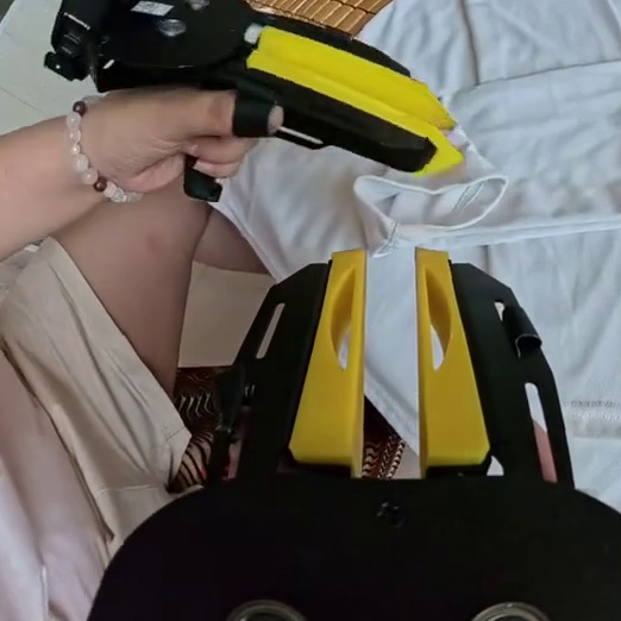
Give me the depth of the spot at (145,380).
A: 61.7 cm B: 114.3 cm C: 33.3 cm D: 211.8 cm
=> C
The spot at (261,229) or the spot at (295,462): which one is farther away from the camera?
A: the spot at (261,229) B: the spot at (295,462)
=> A
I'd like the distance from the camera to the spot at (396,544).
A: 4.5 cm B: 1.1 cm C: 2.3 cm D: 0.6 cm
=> A
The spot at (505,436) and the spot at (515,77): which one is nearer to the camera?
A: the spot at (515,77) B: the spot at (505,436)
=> B
